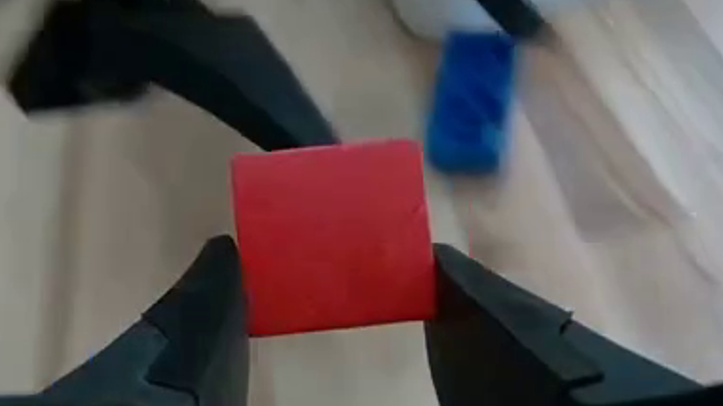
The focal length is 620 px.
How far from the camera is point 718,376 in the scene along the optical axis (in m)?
0.22

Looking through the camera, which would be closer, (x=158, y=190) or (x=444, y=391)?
(x=444, y=391)

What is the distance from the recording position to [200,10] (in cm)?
17.3

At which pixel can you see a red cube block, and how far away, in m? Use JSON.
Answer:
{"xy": [333, 236], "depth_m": 0.096}

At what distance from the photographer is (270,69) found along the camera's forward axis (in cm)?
17.2

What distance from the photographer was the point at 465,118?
26.4 cm

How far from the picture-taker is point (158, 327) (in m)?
0.07

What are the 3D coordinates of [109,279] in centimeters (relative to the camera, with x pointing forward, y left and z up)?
(27.5, 11.7, -3.6)

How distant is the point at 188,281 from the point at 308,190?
23 millimetres

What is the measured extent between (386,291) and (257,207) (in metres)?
0.02

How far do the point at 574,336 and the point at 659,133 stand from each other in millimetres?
220

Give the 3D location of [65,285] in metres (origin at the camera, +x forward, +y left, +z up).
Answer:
(0.276, 0.139, -0.039)

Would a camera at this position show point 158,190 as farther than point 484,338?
Yes

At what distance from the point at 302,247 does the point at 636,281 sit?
0.597 feet

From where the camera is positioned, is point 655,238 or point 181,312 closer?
point 181,312

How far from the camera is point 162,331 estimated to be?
0.07 m

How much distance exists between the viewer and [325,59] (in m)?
0.32

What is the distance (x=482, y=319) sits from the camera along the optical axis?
0.264ft
